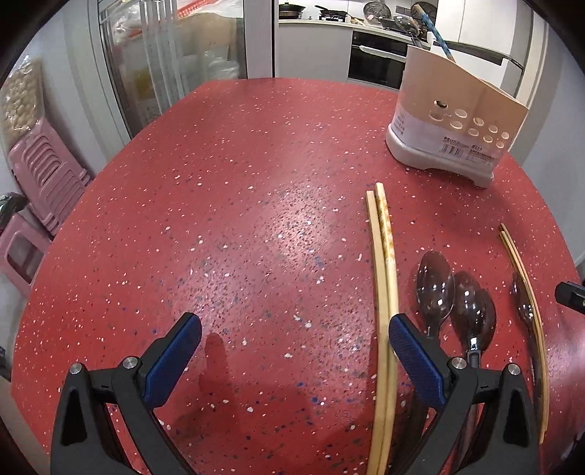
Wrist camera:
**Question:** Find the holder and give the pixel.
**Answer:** <453, 121>

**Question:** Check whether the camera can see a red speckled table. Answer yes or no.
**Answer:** Yes

